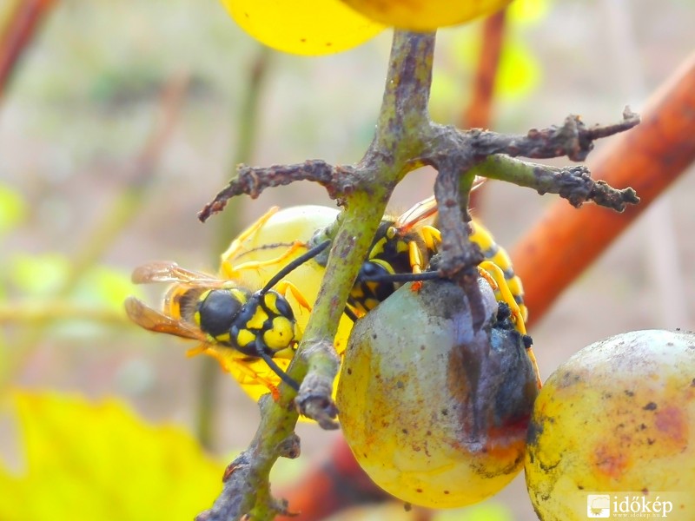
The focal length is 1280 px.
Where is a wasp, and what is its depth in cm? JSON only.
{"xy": [233, 312], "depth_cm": 10.7}
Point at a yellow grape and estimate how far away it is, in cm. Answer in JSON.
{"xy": [435, 397], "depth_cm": 8.5}
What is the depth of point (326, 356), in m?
0.076
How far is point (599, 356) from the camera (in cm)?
8.5
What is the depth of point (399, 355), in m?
0.086
